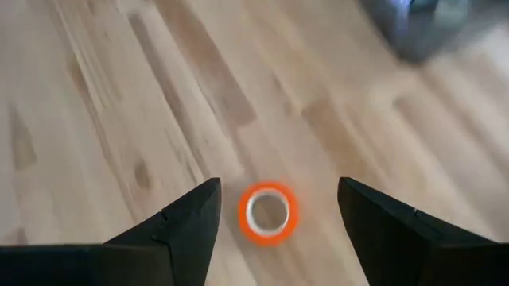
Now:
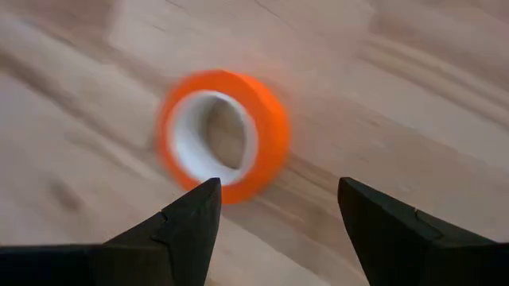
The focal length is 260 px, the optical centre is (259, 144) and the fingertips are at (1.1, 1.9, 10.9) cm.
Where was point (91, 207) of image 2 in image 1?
[156, 192]
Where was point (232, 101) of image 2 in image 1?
[282, 195]
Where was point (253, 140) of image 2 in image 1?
[287, 213]
